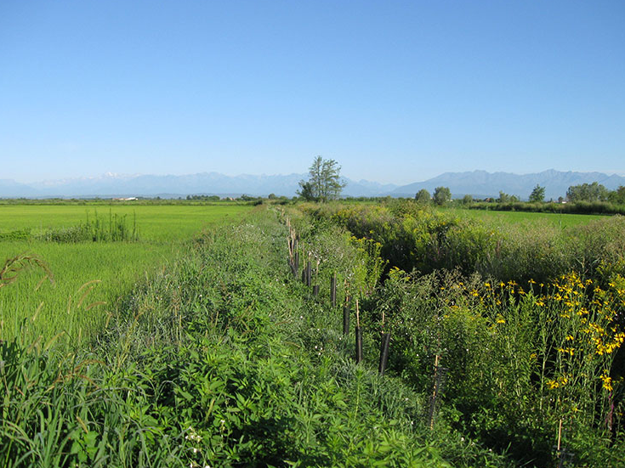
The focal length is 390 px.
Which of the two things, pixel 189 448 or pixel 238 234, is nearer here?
pixel 189 448

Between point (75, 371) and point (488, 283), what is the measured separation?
7102mm

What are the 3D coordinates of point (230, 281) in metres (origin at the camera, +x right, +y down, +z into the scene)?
(-1.20, 0.70, 5.78)

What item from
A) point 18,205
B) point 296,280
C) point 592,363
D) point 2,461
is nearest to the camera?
point 2,461

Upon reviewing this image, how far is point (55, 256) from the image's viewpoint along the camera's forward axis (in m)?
11.6

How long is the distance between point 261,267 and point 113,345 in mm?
4175

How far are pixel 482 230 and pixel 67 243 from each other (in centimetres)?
1526

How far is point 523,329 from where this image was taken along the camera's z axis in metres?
4.91

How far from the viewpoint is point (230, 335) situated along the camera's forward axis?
159 inches

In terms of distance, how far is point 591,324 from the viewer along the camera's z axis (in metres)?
4.33

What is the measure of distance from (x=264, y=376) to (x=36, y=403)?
1.37 m

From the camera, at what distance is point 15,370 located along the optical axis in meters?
2.49

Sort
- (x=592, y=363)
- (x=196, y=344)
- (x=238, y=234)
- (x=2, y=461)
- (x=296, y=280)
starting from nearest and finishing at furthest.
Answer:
(x=2, y=461)
(x=196, y=344)
(x=592, y=363)
(x=296, y=280)
(x=238, y=234)

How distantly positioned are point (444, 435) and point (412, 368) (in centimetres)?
152

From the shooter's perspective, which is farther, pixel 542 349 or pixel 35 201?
pixel 35 201

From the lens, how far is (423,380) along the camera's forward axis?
5.02 metres

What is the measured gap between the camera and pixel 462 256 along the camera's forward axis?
10612 mm

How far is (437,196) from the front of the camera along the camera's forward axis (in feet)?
132

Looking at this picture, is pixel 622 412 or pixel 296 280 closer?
pixel 622 412

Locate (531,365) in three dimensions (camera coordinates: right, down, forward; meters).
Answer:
(2.69, 1.62, 4.83)

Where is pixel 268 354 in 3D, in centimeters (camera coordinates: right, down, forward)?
(-40, 109, 355)

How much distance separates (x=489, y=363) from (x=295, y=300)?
141 inches

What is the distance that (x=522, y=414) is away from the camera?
168 inches
